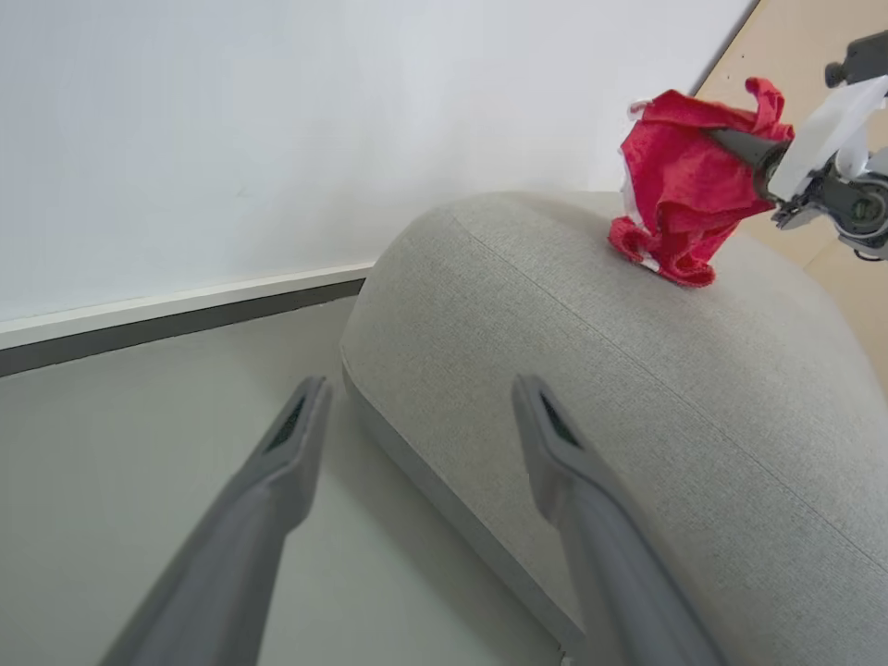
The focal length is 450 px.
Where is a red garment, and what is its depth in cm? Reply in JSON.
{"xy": [692, 178], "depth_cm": 39.5}
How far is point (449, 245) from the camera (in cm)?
45.2
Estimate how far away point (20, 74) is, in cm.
32.7
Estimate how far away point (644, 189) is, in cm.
41.6
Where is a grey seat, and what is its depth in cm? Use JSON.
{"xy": [712, 380], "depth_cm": 36.1}
